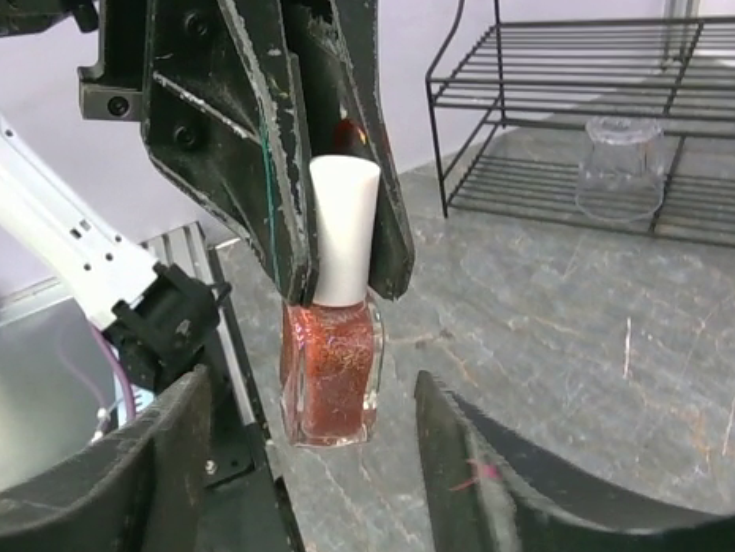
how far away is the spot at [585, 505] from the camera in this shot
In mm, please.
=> approx. 80 millimetres
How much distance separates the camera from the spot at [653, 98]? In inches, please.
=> approx. 32.0 inches
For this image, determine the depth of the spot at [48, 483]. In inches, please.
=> approx. 3.3 inches
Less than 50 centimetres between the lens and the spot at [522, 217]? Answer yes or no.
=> no
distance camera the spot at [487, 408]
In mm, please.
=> approx. 514 millimetres
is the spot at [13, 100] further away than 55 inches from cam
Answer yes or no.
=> no
